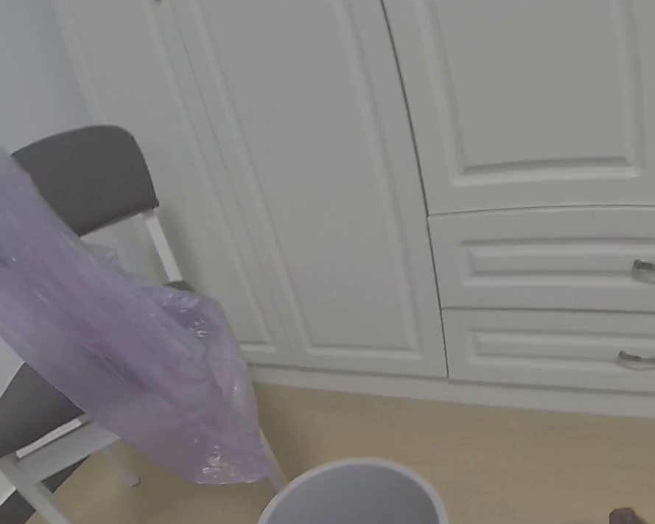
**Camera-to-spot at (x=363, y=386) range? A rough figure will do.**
921 millimeters, roughly.

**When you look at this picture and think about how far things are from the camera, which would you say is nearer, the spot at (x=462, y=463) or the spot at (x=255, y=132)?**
The spot at (x=462, y=463) is closer to the camera.

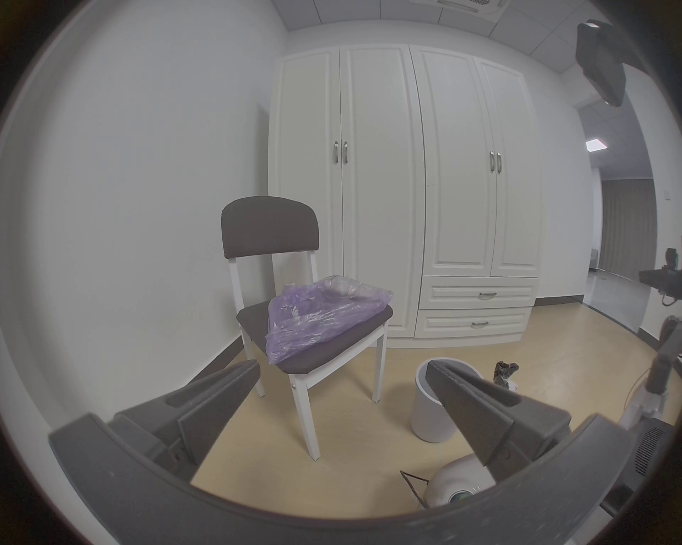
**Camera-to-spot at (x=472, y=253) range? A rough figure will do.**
815 millimeters, roughly.

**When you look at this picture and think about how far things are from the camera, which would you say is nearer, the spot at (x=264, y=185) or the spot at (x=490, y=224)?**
The spot at (x=490, y=224) is closer to the camera.

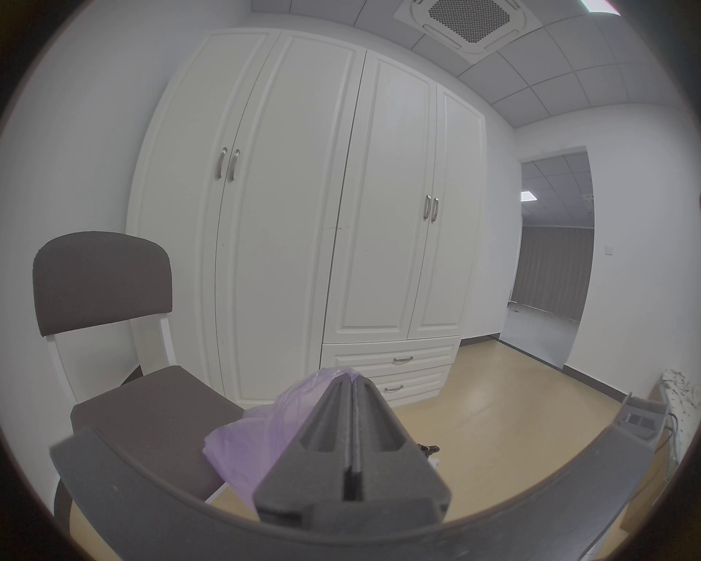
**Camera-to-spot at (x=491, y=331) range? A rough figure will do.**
2045 millimeters, roughly.

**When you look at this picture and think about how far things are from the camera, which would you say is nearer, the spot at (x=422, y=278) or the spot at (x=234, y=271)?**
The spot at (x=234, y=271) is closer to the camera.

